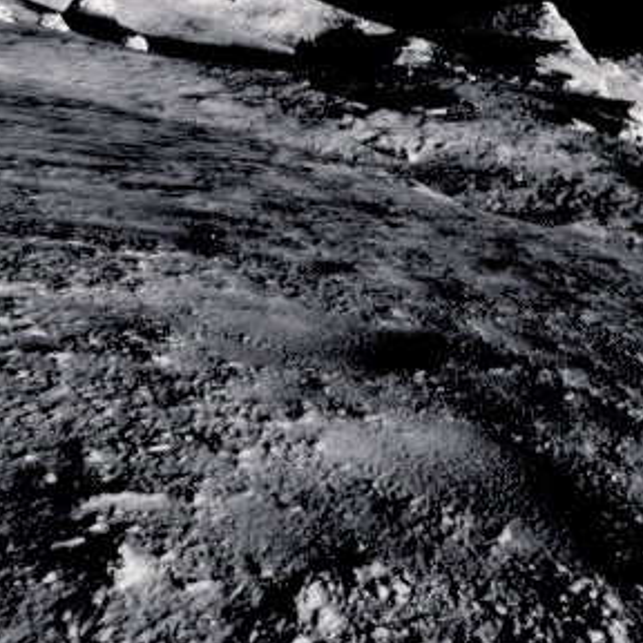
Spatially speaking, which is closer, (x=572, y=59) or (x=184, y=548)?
(x=184, y=548)

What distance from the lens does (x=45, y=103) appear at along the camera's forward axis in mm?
18381

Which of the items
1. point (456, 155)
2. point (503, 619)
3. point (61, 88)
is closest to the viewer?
point (503, 619)

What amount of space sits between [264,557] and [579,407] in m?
2.35

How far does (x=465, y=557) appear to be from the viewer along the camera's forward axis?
1.71m

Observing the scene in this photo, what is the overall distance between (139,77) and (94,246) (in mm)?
30002

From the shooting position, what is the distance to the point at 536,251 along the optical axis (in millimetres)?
12046

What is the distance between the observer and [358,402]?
2715 mm

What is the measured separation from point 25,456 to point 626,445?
7.73ft

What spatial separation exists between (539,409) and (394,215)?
9.51m

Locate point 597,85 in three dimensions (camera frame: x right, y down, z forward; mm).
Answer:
(25144, -21336, 62297)

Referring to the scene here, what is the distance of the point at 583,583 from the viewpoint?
1704 mm

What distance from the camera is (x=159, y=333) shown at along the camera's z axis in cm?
298

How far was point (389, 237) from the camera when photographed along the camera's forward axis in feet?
30.4

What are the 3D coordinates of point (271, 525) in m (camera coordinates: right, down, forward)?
(-0.10, 0.47, 1.65)

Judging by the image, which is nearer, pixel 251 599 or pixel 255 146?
pixel 251 599

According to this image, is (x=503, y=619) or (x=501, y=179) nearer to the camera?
(x=503, y=619)

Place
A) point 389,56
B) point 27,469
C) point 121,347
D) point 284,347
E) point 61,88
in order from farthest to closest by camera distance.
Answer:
point 389,56 → point 61,88 → point 284,347 → point 121,347 → point 27,469

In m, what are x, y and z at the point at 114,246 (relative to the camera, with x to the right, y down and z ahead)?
(-1.25, -0.46, 4.65)

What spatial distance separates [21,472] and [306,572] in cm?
66

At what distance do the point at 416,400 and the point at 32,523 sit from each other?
1761 mm

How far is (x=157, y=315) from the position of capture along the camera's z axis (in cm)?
325

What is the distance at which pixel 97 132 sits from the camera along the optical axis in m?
14.2
